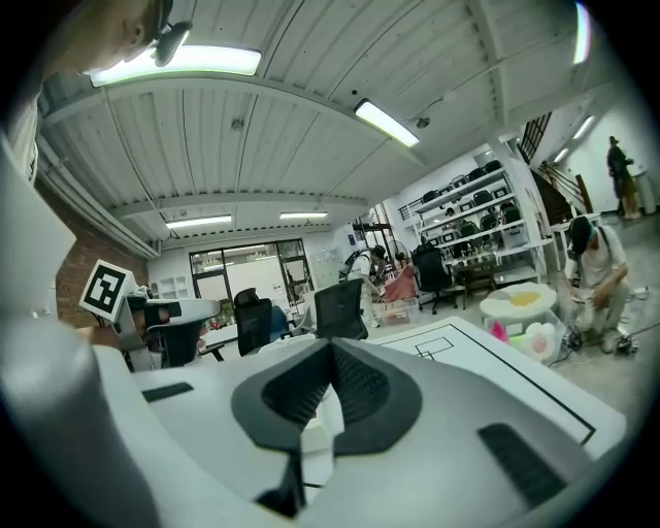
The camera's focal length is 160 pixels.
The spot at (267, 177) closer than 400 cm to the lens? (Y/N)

Y.

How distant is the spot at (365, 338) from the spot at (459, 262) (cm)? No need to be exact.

roughly 204 cm

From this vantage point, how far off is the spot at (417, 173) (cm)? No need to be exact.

The depth is 291 cm.

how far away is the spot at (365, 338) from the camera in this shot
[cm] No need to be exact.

134 cm from the camera.

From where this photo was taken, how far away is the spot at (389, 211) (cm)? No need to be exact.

It's roughly 522 cm from the lens.

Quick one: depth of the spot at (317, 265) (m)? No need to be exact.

About 4.65 m.

